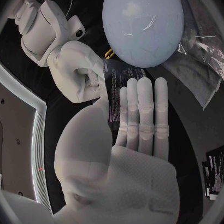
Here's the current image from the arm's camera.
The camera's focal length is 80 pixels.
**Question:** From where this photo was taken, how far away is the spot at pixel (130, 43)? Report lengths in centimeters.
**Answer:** ~9.5 cm.

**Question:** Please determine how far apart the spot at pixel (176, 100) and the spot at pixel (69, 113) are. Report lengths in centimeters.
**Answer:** ~102.2 cm.

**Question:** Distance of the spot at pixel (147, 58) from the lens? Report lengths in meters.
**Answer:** ~0.107 m.

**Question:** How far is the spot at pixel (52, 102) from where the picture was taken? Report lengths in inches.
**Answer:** ~43.7 in.

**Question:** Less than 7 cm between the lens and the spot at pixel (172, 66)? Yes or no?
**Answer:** No.

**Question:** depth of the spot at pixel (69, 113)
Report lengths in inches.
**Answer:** ~33.9 in.

